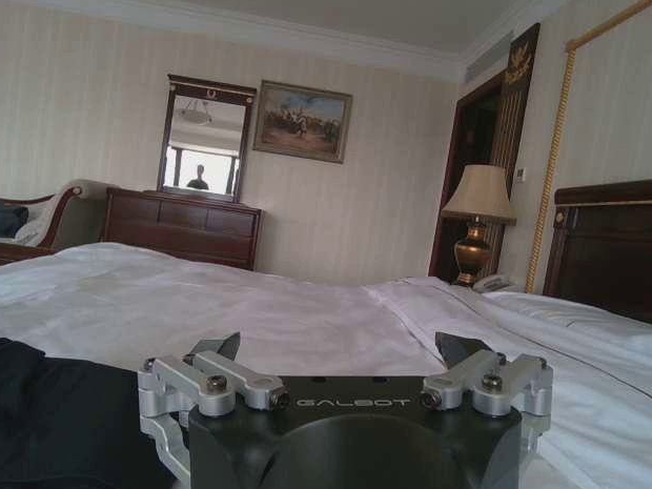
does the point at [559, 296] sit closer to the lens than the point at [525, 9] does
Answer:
yes
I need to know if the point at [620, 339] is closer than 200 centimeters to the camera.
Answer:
yes
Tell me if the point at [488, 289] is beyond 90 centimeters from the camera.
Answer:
yes
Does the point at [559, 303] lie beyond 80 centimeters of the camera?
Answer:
yes
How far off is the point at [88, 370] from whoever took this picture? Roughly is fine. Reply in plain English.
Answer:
Around 43 centimeters.
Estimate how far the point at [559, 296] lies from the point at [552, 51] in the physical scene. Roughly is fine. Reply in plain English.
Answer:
About 143 centimeters.
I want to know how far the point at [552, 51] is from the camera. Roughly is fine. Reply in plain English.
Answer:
236 centimeters.
